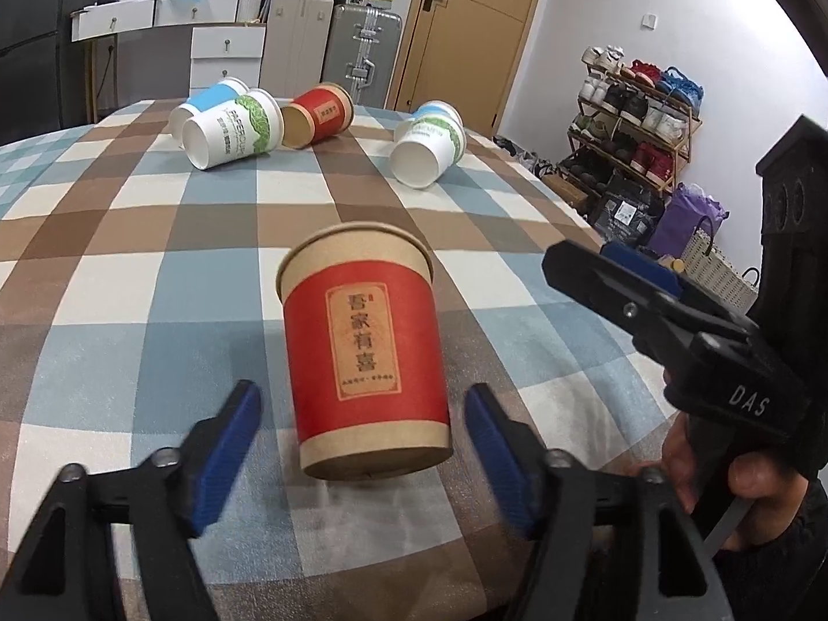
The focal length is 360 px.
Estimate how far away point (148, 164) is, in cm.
30.5
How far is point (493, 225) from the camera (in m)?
0.332
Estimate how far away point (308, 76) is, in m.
1.528
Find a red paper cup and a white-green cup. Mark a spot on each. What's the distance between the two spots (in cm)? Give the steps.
Red paper cup: at (366, 369), depth ≈ 10.3 cm
White-green cup: at (247, 124), depth ≈ 30.1 cm
Difference across the image ≈ 21.7 cm
Depth difference = 30.1 − 10.3 = 19.8 cm
Straight-line distance = √(difference across the image² + depth difference²) = √(21.7² + 19.8²) = 29.4 cm
